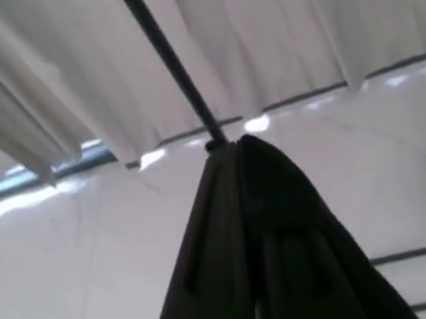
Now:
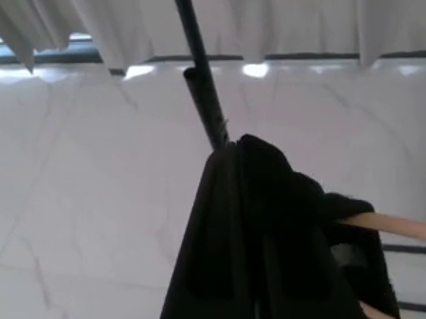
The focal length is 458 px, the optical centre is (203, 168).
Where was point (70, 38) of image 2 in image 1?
[82, 147]
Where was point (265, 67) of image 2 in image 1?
[265, 119]
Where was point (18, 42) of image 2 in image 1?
[37, 164]
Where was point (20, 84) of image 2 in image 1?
[47, 203]
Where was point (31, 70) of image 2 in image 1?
[54, 186]
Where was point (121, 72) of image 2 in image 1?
[136, 163]
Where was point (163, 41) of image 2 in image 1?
[165, 123]
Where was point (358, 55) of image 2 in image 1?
[345, 82]
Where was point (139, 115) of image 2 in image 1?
[164, 197]
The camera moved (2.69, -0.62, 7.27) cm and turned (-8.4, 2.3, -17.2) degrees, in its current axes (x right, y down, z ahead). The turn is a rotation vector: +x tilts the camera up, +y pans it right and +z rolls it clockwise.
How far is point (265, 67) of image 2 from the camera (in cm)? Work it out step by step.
Same point in image 1: (265, 119)
Lens distortion: small
With the camera's turn undone = (265, 119) rotated by (8.4, -2.3, 17.2) degrees = (270, 69)
Disparity in x = 270 − 265 = 5 px, too small to triangulate
Depth ≈ 168.1 cm
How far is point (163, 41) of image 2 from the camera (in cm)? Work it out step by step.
Same point in image 1: (165, 123)
Lens distortion: small
With the camera's turn undone = (165, 123) rotated by (8.4, -2.3, 17.2) degrees = (171, 42)
Disparity in x = 171 − 163 = 8 px, too small to triangulate
Depth ≈ 174.5 cm
